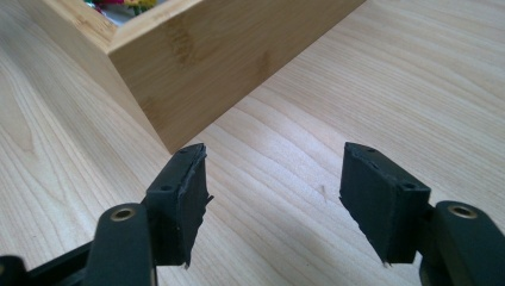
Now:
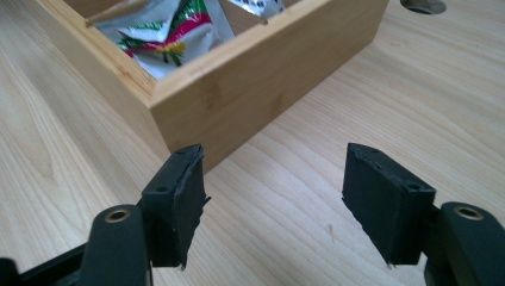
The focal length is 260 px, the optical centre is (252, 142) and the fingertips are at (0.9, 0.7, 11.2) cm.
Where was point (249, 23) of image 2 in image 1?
out of view
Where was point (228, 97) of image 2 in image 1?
[203, 49]
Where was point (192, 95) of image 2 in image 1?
[158, 43]
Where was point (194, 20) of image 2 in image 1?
out of view
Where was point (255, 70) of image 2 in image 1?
[232, 20]
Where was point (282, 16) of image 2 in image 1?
out of view
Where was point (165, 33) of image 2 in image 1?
out of view
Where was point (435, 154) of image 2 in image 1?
[438, 108]
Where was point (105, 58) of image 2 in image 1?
[63, 9]
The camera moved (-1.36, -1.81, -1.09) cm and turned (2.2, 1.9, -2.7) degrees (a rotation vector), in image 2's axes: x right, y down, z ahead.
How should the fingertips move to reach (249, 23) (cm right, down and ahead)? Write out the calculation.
Match in image 1: out of view, so can't triangulate
Estimated depth ≈ 14.8 cm
Right of the camera = (x - centre x) * depth / focal length = (249 - 252) * 14.8 / 260 = -0.2 cm
Down from the camera = (y - centre y) * depth / focal length = (23 - 142) * 14.8 / 260 = -6.8 cm
Offset = (right, down, depth) - fingertips = (-0.2, -6.8, 14.8) - (0.9, 0.7, 11.2) = (-1.1, -7.5, 3.6) cm
Between the fingers? no
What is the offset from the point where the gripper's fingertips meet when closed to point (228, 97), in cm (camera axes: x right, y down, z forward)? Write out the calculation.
Match in image 1: (203, 49)
Lens distortion: small
Corrected for the turn = (203, 49) rotated by (-2.2, -1.9, 2.7) degrees = (199, 57)
Parallax in y = 57 - 97 = -40 px
Pixels from centre = 57 - 142 = -85 px
Depth = (focal length * move down - pixels from centre * move ahead) / parallax = (260 * (-1.81) - (-85) * (-1.09)) / (-40) = (-470.6 - 92.65) / (-40) = -563.25 / (-40) = 14.1 cm
Right of the camera = (x - centre x) * depth / focal length = (228 - 252) * 14.1 / 260 = -1.3 cm
Down from the camera = (y - centre y) * depth / focal length = (97 - 142) * 14.1 / 260 = -2.4 cm
Offset = (right, down, depth) - fingertips = (-1.3, -2.4, 14.1) - (0.9, 0.7, 11.2) = (-2.2, -3.1, 2.9) cm
Between the fingers? no
